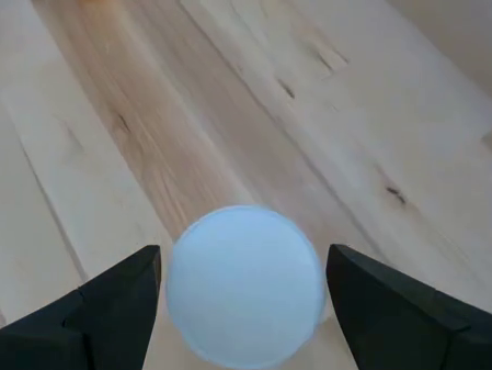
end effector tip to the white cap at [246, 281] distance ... 1.3 centimeters.
